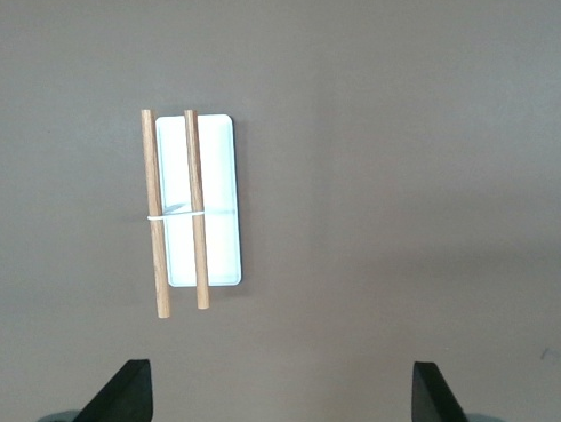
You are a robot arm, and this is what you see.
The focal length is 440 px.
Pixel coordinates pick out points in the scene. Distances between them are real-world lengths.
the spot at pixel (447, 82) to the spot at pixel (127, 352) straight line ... 23.9 inches
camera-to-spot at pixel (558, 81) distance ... 22.9 inches
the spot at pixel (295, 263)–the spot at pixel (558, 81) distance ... 17.4 inches
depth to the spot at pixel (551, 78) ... 22.9 inches
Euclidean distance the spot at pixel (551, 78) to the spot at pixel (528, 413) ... 19.5 inches
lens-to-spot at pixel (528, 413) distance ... 25.2 inches
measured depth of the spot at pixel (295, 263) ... 25.2 inches
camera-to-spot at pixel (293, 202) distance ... 24.8 inches
